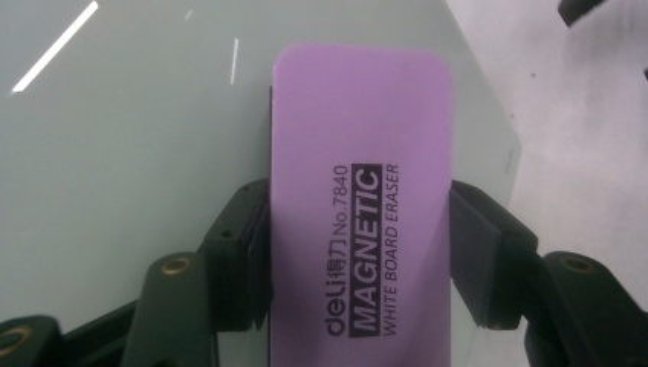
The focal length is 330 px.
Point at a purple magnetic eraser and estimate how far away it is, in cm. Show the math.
Location: (362, 98)
Opposite edges: (271, 205), (446, 206)
Size in pixels = √((446 - 271)² + (206 - 205)²) = 175 px
Real size ≈ 4.4 cm
Distance from the camera = focal length · real size / size in pixels = 330 · 4.4 / 175 = 8.3 cm
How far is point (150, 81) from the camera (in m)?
0.102
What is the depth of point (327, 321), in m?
0.079
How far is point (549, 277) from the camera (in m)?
0.062
